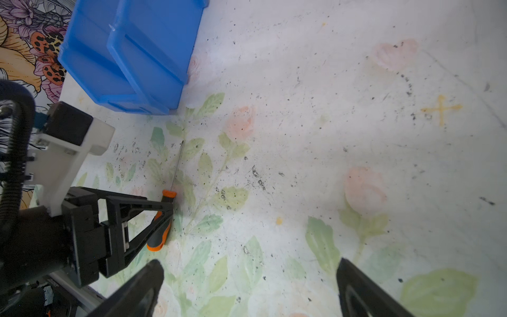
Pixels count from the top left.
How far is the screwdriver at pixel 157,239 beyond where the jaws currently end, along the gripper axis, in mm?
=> Approximately 114 millimetres
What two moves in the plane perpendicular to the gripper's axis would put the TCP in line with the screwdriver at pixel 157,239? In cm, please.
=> Left by 12.2 centimetres, down by 10.4 centimetres
